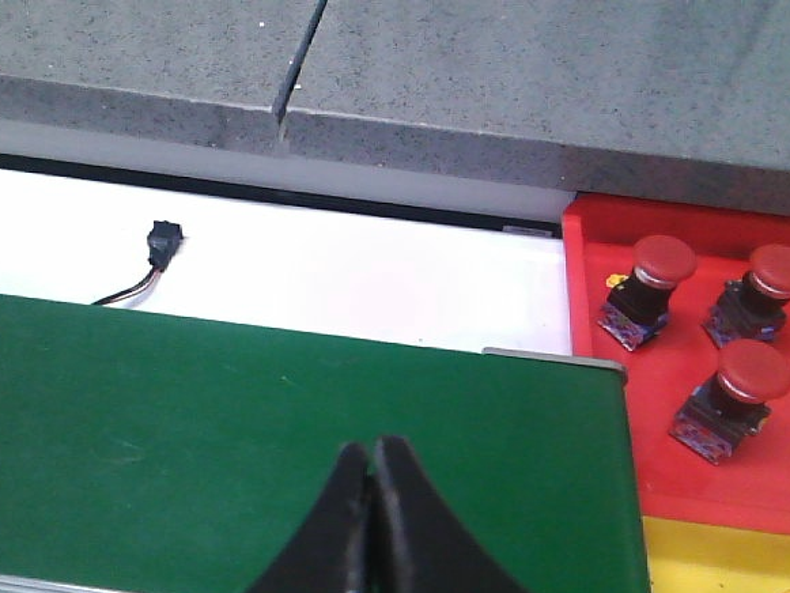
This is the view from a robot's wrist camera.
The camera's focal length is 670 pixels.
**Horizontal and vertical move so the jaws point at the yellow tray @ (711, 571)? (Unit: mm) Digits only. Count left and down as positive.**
(-182, 189)

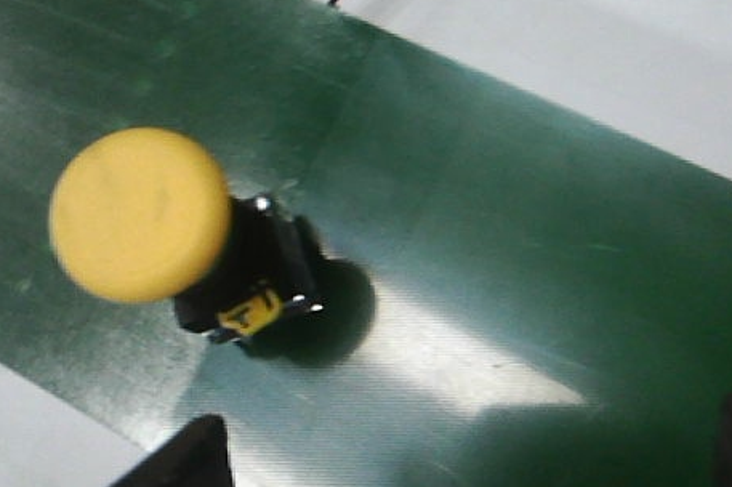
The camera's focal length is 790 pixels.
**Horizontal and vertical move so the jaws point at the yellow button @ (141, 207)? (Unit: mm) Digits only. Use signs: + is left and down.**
(66, -26)

